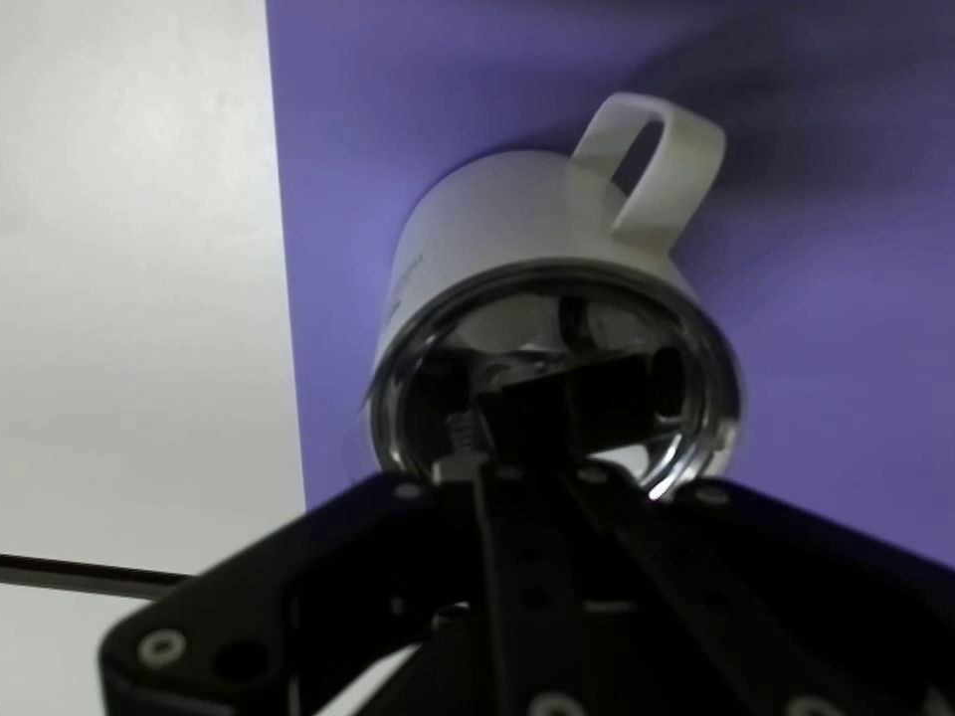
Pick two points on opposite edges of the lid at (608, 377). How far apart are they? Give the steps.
Real size ~ 7.8 cm
Edge pixels: (384, 356), (739, 390)
Size in the image = sqrt((739 - 384)**2 + (390 - 356)**2) = 357 px
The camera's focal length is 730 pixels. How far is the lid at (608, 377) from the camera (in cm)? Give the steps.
Depth = focal length * real size / size in the image = 730 * 7.8 / 357 = 15.9 cm
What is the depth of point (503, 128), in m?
0.229
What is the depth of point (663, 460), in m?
0.177
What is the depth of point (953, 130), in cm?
21.9
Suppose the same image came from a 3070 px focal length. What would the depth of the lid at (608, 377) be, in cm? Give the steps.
Depth = focal length * real size / size in the image = 3070 * 7.8 / 357 = 67.1 cm
